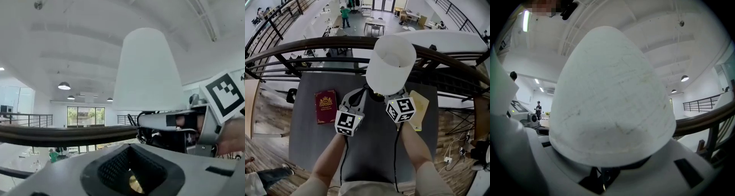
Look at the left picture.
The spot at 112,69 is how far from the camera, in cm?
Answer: That's 509 cm.
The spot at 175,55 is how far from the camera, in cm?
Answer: That's 348 cm.
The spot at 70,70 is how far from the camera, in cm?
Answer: That's 463 cm.
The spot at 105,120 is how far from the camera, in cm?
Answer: That's 803 cm.
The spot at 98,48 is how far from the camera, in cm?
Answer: That's 348 cm.
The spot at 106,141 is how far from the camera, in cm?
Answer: That's 40 cm.
